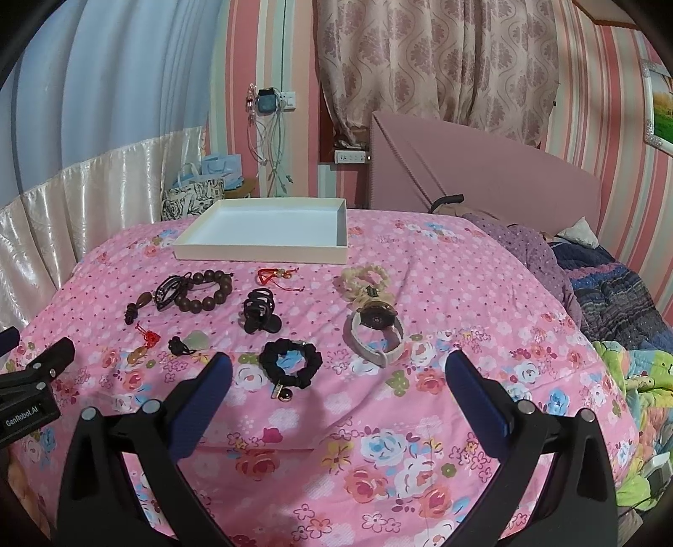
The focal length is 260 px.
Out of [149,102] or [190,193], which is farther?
[190,193]

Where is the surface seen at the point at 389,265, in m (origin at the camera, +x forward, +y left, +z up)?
(0.431, -0.087, 0.018)

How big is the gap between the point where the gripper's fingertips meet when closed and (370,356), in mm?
150

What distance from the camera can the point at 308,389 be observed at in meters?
0.239

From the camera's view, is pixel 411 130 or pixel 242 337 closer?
pixel 242 337

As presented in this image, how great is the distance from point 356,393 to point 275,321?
0.133 m

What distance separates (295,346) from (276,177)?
107.4 centimetres

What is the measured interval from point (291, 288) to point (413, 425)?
250mm

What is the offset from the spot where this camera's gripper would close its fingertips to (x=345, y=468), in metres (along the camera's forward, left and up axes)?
(0.042, -0.006, -0.123)

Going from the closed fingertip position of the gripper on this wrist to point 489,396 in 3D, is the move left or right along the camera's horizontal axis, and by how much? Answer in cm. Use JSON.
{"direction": "right", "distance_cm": 5.0}

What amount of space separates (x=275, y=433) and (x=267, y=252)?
11.61 inches

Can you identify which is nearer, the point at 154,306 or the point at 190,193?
the point at 154,306

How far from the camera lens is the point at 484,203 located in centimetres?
117.1

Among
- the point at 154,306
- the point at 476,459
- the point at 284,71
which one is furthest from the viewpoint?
the point at 284,71

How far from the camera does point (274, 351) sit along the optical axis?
261 mm

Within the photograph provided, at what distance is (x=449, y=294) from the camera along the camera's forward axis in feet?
1.205

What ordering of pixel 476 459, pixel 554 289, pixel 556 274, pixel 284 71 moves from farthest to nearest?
pixel 284 71 > pixel 556 274 > pixel 554 289 > pixel 476 459

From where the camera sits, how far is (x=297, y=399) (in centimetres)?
22.8

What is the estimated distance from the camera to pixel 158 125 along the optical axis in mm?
537

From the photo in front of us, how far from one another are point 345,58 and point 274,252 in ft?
3.270

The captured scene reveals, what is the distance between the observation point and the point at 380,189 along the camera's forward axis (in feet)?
3.614

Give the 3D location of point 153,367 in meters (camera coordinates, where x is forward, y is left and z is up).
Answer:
(0.235, 0.216, -0.108)

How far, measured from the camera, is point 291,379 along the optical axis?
237 millimetres

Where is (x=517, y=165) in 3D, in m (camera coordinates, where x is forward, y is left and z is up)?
(1.102, -1.018, 0.623)

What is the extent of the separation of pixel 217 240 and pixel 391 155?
870 millimetres

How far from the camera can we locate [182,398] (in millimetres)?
69

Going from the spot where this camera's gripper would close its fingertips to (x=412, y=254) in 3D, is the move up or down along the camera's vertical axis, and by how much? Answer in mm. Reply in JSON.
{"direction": "up", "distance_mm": 76}
